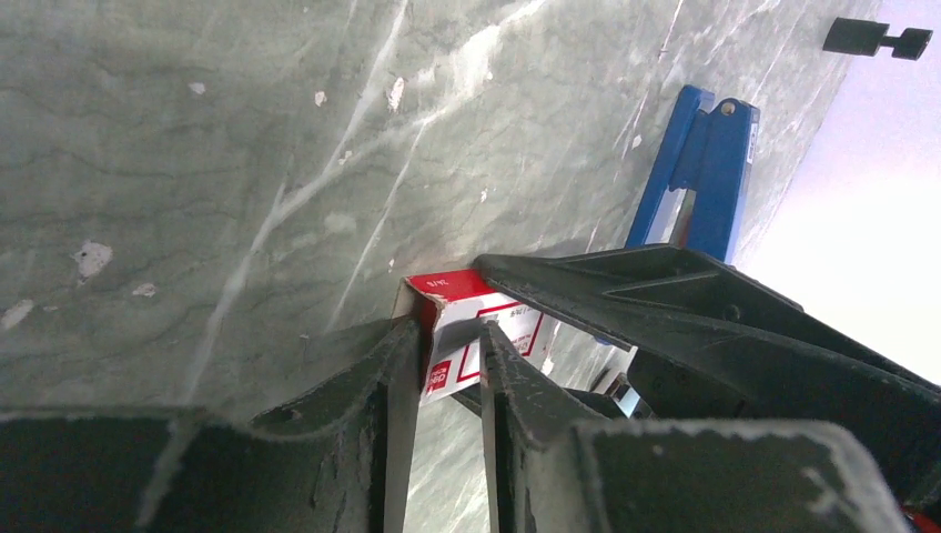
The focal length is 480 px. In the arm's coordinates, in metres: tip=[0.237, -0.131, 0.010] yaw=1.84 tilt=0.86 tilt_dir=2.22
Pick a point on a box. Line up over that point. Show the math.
Box: at (452, 300)
Going straight down, the gripper lands at: (449, 325)
Gap right in the image ≈ -0.003 m
Gap up in the image ≈ 0.012 m
Image right, in the arm's axes = (cos(yaw), sin(yaw)) = (cos(1.84), sin(1.84)) = (-0.266, 0.964)
Image up, in the arm's axes = (-sin(yaw), cos(yaw)) = (-0.964, -0.266)
Move = gap right × image right + gap up × image up = -0.003 × (-0.266, 0.964) + 0.012 × (-0.964, -0.266) = (-0.011, -0.006) m
New position = tip + move = (0.237, -0.131) + (-0.011, -0.006) = (0.226, -0.137) m
Length of the move = √((-0.011)² + (-0.006)²) = 0.013 m
Already lined up (within 0.02 m)? 0.013 < 0.02, so yes
